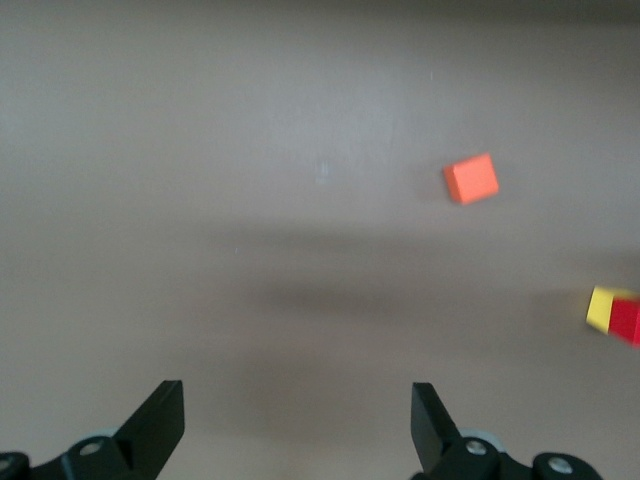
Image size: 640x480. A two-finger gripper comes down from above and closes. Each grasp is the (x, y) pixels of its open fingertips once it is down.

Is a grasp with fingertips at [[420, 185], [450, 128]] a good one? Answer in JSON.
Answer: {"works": false, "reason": "misses"}

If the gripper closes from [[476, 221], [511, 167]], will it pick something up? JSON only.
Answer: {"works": false, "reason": "slips"}

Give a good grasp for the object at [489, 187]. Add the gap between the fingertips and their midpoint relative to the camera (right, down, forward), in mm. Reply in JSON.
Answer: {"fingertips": [[454, 148], [479, 208]], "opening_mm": 90, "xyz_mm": [197, -90, 528]}

